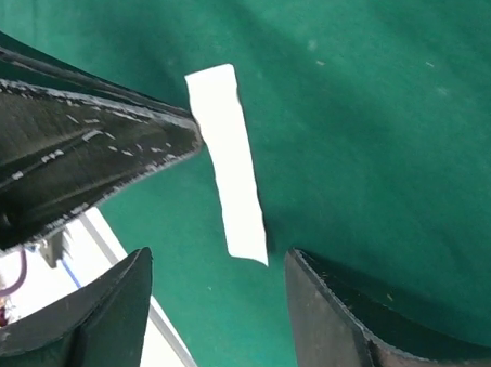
Tell me the along-axis distance from the gripper's tips to the small white scrap at column 217, row 109.
(A) 39 mm
(B) 17 mm
(C) 25 mm
-> A
Gripper pointing at the small white scrap at column 217, row 109 with under 50 mm of offset from its axis?
(A) Yes
(B) No
-> A
